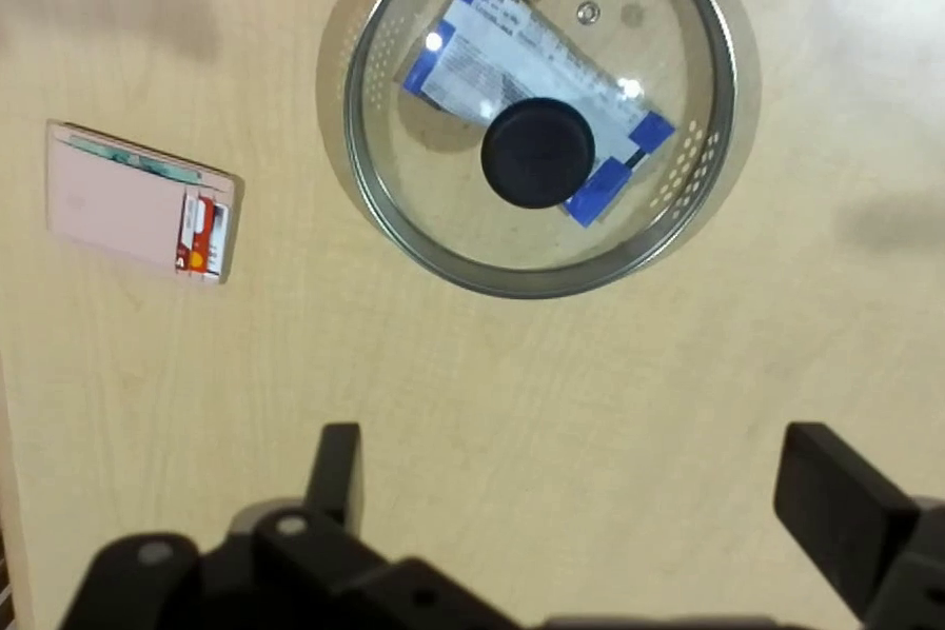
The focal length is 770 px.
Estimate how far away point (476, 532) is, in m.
0.62
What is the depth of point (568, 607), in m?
0.65
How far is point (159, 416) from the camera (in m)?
0.58
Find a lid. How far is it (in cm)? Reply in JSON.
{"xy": [538, 153], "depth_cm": 36.8}
